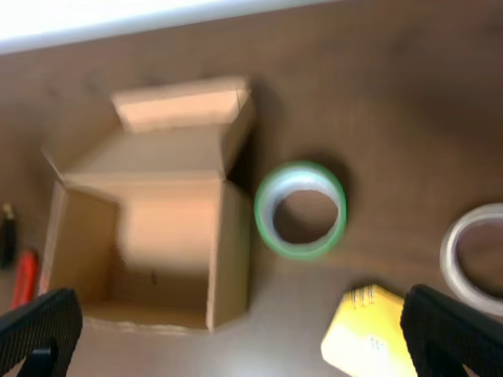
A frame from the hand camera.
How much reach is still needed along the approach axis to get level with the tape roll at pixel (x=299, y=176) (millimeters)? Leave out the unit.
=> 256
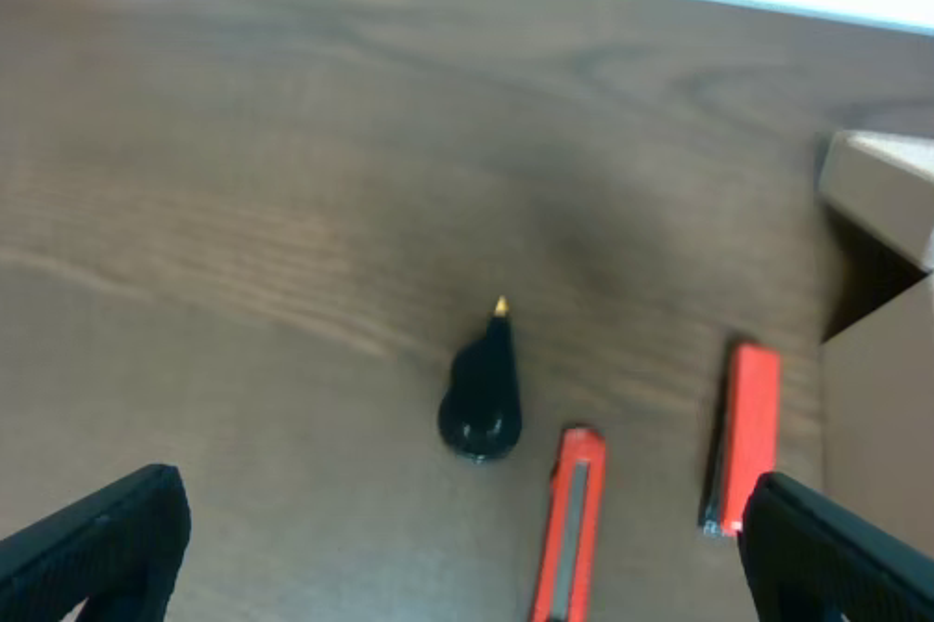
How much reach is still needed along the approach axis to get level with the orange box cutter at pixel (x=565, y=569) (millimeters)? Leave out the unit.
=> 143
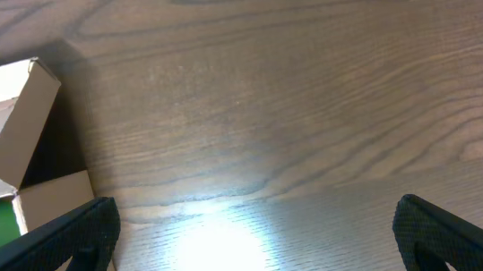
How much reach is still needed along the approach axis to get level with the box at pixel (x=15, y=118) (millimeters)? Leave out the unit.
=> 166
